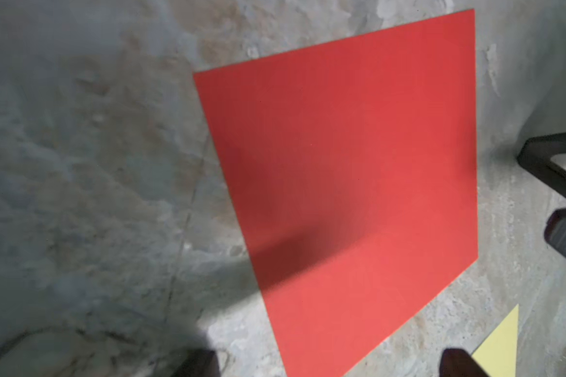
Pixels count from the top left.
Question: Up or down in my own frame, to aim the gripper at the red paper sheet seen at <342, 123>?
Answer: up

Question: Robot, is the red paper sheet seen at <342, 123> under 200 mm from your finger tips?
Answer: yes

